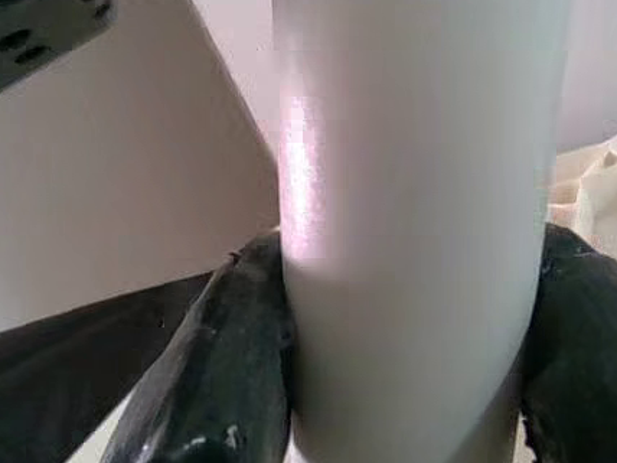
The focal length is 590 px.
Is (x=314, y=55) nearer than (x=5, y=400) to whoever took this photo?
Yes

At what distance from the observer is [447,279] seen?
0.214 feet

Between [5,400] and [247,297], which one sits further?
[5,400]

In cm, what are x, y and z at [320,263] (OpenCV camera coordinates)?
(0.2, 0.4, 7.1)

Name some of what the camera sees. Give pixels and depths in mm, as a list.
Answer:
- leg (407, 155): 63 mm

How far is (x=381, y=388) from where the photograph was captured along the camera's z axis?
0.071 metres

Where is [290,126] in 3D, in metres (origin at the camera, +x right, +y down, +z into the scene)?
(-0.002, -0.013, 0.071)

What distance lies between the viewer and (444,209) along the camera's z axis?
63 mm

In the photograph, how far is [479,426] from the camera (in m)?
0.073

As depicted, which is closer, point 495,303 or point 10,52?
point 495,303

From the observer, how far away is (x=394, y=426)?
0.072 metres

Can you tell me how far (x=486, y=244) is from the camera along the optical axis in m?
0.065

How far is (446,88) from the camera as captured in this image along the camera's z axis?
6.0 cm

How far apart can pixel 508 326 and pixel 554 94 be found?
2.8 cm

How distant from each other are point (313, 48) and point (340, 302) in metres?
0.029

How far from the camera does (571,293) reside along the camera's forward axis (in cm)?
6.9

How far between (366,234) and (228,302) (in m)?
0.020

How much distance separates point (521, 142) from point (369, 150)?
0.017 m
